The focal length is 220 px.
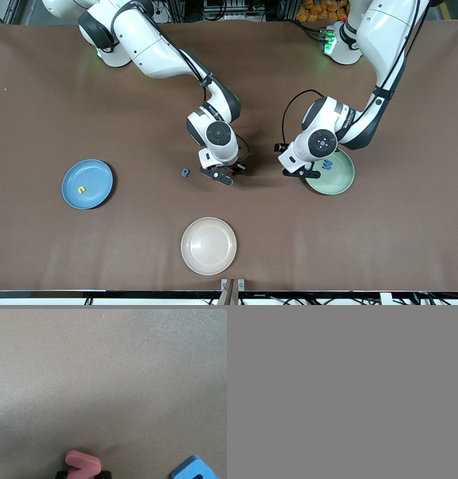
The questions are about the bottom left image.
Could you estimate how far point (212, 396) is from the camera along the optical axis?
149 millimetres

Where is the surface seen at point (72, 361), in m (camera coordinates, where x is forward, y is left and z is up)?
(0.147, 0.028, 0.022)

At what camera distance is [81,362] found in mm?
147

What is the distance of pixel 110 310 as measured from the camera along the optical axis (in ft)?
0.471

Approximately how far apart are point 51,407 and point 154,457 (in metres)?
0.081

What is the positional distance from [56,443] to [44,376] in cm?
4.8

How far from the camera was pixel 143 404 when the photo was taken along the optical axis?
15.0cm

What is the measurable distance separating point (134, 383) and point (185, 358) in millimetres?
37

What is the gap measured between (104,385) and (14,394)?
0.064 meters

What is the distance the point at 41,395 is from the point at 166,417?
8.8 centimetres

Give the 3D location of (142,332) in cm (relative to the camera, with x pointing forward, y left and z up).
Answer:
(14.5, -1.9, 4.0)

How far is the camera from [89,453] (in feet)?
0.506

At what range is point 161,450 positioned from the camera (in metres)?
0.154

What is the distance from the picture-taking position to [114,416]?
15.1cm

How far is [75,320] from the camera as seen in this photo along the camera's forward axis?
0.144 m

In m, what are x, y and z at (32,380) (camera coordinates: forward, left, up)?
(0.149, 0.056, 0.009)

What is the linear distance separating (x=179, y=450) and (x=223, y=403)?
0.043 m

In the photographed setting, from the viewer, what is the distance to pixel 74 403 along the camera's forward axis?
150 mm
